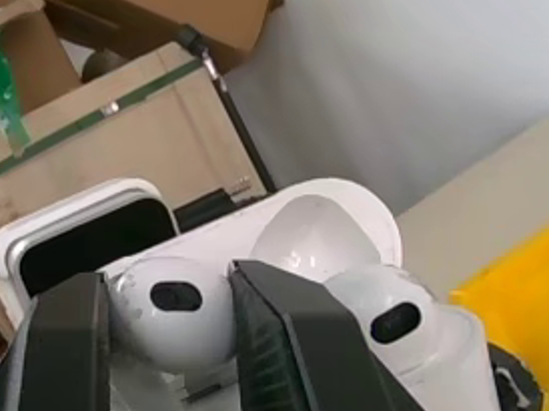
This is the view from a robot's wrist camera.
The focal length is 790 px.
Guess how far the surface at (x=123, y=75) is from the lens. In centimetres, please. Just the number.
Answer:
104.1
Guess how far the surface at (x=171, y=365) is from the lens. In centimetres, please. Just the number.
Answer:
9.4
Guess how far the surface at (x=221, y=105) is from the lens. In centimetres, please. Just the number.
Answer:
110.1
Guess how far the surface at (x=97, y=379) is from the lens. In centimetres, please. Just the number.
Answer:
6.9
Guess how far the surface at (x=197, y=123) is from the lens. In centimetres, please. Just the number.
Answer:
108.3
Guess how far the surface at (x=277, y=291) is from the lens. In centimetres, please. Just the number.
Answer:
8.7
